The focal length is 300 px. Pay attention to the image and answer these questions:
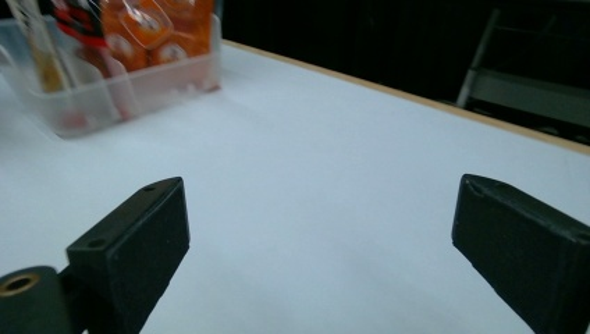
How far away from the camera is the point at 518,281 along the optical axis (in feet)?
0.23

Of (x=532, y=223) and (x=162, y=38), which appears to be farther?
(x=162, y=38)

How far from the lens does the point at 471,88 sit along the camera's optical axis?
5.112ft

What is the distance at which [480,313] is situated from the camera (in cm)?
17.5

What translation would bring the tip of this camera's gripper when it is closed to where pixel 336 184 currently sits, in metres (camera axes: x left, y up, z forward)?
(-0.028, -0.009, 0.156)

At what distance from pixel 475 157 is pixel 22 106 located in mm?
530

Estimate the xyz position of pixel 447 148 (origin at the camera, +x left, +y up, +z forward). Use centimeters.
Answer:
(-16.4, 2.0, 32.4)

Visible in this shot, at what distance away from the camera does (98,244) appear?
0.198 ft

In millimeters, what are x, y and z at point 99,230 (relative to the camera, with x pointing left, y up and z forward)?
(42, -14, 65)

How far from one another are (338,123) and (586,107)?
160.3 cm

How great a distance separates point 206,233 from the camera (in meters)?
0.22

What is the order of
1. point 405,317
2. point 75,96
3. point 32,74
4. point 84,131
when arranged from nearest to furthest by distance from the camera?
1. point 405,317
2. point 75,96
3. point 84,131
4. point 32,74

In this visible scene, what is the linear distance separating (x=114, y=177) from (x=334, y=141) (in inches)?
8.48

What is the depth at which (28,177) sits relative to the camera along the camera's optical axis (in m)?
0.26

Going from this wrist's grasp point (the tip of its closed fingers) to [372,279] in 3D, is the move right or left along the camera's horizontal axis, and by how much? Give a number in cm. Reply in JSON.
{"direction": "right", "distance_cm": 4.1}

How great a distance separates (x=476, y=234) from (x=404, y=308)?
4.43 inches

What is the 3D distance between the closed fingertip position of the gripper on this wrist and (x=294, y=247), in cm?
11.1

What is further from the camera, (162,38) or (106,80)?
(162,38)

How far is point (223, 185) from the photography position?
26.2cm

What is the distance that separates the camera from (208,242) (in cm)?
21.2

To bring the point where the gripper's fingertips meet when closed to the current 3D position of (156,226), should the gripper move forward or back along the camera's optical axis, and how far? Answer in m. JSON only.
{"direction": "back", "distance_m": 0.037}

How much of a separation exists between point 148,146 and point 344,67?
5.071 feet

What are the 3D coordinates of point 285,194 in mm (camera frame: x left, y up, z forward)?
(7, -23, 256)

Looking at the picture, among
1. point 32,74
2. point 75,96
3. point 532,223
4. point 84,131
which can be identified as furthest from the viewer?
point 32,74

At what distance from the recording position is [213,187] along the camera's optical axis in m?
0.26

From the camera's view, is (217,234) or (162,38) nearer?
(217,234)

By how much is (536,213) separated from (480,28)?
2027mm
